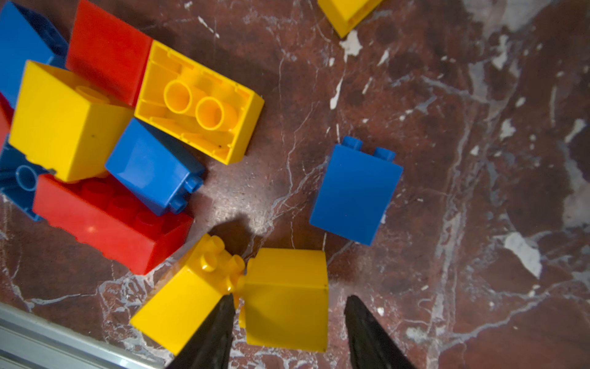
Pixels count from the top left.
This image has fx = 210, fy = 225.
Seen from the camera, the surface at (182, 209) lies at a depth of 0.12 meters.
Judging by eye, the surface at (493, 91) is 0.10 meters from the camera.
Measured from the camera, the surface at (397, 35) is 0.10 meters away.
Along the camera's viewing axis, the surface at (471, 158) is 0.10 meters out.
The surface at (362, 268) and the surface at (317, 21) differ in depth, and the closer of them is the surface at (317, 21).
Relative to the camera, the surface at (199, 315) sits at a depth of 0.10 meters.
